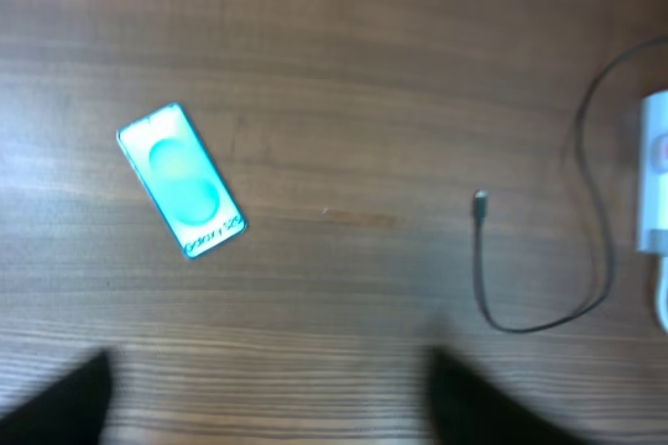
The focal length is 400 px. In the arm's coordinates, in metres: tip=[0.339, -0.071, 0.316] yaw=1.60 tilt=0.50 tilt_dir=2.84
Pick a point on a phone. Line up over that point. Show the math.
Phone: at (160, 144)
Going straight down, the gripper lands at: (218, 261)
Offset right in the picture ~ -0.059 m
Offset up in the picture ~ 0.117 m
Picture right, in the arm's axes = (cos(yaw), sin(yaw)) = (cos(1.60), sin(1.60)) = (-0.029, 1.000)
Picture up, in the arm's axes = (-sin(yaw), cos(yaw)) = (-1.000, -0.029)
Move = offset right * picture right + offset up * picture up = -0.059 * (-0.029, 1.000) + 0.117 * (-1.000, -0.029) = (-0.115, -0.062) m
Target = tip + move = (0.339, -0.071) + (-0.115, -0.062) = (0.224, -0.133) m
Length of the move = sqrt((-0.115)**2 + (-0.062)**2) = 0.131 m
Already lined up (within 0.02 m)? 0.131 >= 0.02, so no
